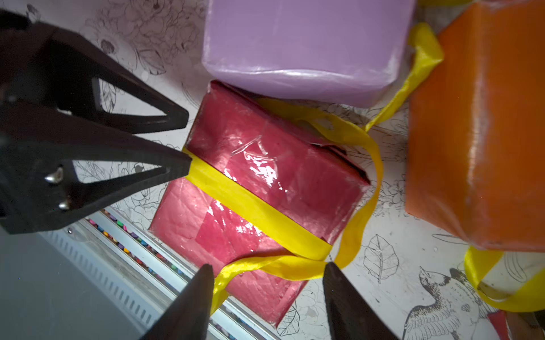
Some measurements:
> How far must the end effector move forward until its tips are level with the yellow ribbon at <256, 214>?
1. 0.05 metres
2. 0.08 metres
1
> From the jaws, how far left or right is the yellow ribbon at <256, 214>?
0.01 metres left
